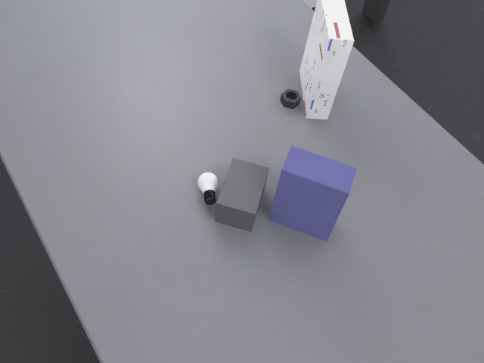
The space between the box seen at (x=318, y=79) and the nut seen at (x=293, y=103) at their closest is 6 millimeters.
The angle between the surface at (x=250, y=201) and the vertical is 90 deg.
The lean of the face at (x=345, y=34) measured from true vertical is 90 deg.
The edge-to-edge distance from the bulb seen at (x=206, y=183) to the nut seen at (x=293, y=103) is 175 millimeters.
